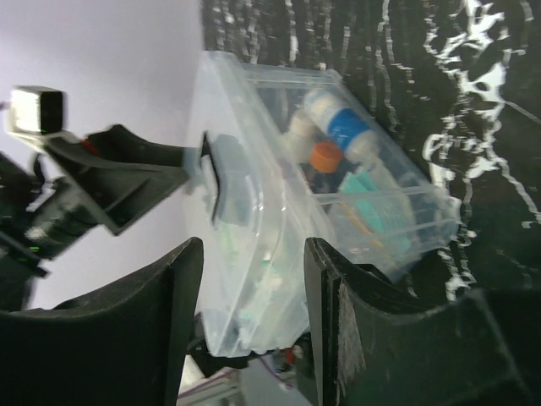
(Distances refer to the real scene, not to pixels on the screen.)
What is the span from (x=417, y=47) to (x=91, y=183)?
11.33 inches

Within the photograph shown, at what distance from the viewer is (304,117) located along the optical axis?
0.317 meters

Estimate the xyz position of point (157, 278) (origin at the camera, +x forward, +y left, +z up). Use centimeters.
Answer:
(9.3, 3.2, -2.0)

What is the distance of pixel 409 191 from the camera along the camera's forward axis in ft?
0.751

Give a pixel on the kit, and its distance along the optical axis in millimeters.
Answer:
[338, 178], 294 millimeters

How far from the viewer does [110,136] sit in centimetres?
36.9

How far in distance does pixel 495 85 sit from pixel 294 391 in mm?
490

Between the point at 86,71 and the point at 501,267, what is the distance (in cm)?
75.5

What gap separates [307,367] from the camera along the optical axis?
46.1cm

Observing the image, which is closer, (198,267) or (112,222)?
(198,267)

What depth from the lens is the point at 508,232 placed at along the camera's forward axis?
0.199m

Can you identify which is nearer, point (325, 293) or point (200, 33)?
point (325, 293)

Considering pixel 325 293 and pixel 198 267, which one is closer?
pixel 325 293

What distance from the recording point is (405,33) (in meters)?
0.249

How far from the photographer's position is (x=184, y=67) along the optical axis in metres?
0.739

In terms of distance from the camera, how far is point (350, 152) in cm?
27.7

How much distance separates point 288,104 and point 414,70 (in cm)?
11.2

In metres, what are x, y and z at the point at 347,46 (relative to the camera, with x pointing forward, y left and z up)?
(0.309, -0.072, 0.149)
